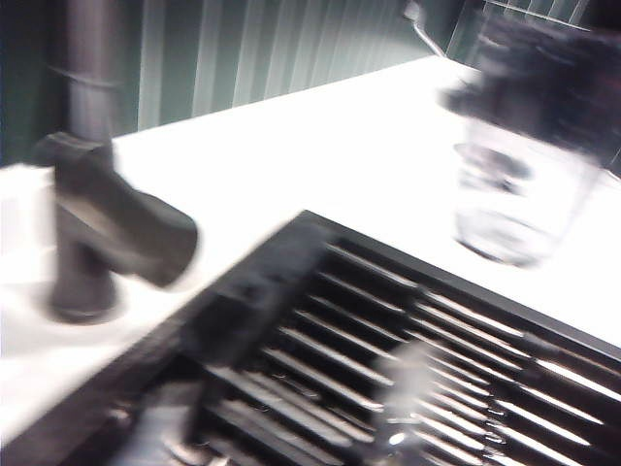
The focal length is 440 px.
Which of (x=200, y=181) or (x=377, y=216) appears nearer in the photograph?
(x=200, y=181)

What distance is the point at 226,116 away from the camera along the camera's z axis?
1.599ft

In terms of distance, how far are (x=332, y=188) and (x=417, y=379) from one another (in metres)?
0.249

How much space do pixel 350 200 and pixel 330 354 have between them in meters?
0.203

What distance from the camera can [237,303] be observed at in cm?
30.6

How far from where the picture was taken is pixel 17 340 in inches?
9.56

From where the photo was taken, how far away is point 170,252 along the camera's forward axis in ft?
0.694

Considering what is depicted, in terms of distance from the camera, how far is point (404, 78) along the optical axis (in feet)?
4.255

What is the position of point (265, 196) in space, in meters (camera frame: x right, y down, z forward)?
(-0.058, -0.041, 0.475)

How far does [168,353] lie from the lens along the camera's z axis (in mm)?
256

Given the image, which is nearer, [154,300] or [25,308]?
[25,308]

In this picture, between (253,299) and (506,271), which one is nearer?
(253,299)

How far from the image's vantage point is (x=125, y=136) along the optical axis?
1.205 ft

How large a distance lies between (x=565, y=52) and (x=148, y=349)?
27.3 cm

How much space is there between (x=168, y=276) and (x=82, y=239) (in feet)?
0.168

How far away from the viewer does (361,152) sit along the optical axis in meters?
0.688

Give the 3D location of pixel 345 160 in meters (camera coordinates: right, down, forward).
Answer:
(0.039, -0.107, 0.638)
